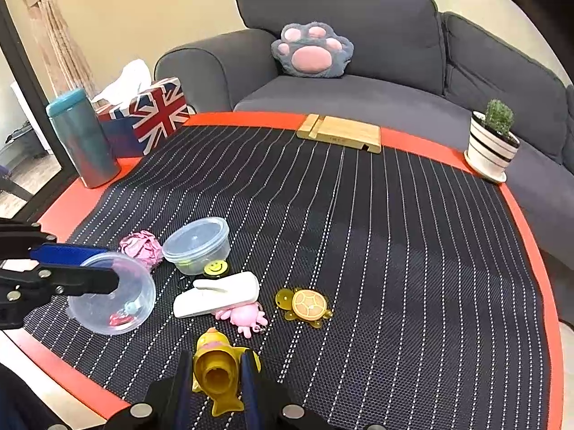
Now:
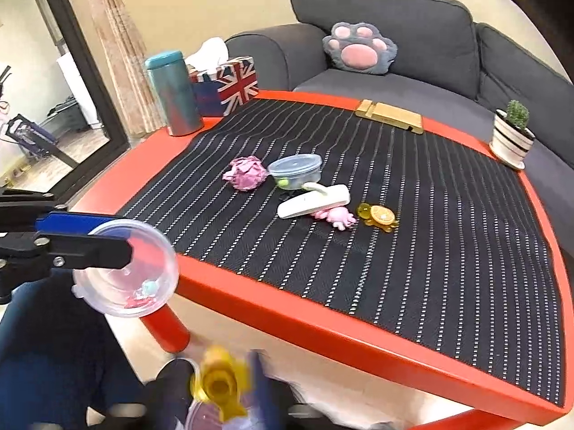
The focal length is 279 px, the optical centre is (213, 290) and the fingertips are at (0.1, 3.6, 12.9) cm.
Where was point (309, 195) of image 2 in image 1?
[204, 292]
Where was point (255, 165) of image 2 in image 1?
[148, 244]
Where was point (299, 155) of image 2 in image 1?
[206, 219]
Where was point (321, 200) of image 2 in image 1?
[221, 298]
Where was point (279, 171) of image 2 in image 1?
[174, 254]
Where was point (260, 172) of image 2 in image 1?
[154, 252]
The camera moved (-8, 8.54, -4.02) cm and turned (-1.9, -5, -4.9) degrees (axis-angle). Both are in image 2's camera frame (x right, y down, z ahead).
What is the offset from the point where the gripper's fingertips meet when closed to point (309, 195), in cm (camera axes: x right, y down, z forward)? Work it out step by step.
Same point in image 1: (204, 292)
Lens distortion: too large to triangulate
Depth ≈ 25.2 cm
Right of the camera ≈ 9.4 cm
Down from the camera ≈ -9.4 cm
Offset = (right, down, depth) - fingertips = (9.4, -9.4, 25.2) - (0.1, 3.6, 12.9) = (9.3, -13.0, 12.3) cm
Between the fingers? no
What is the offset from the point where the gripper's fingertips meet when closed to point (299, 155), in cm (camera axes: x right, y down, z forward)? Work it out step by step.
Same point in image 1: (206, 219)
Lens distortion: too large to triangulate
Depth ≈ 28.6 cm
Right of the camera ≈ 10.0 cm
Down from the camera ≈ -15.7 cm
Offset = (right, down, depth) - fingertips = (10.0, -15.7, 28.6) - (0.1, 3.6, 12.9) = (9.9, -19.3, 15.7) cm
Between the fingers? no
